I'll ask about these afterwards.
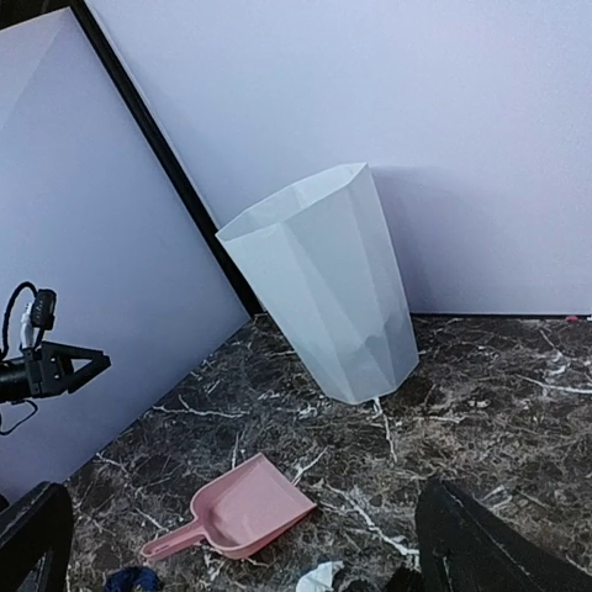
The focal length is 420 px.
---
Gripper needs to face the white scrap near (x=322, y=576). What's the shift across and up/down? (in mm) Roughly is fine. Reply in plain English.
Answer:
76 millimeters to the right and 303 millimeters down in the tool frame.
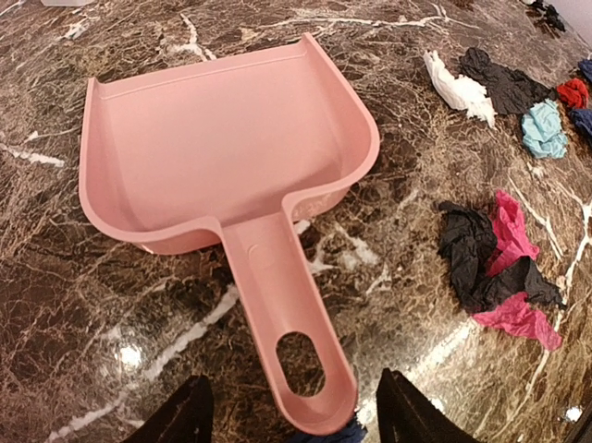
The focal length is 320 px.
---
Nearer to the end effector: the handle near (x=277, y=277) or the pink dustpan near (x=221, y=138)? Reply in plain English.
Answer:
Closest is the handle.
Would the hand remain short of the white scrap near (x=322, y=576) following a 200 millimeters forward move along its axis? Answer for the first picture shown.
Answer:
Nope.
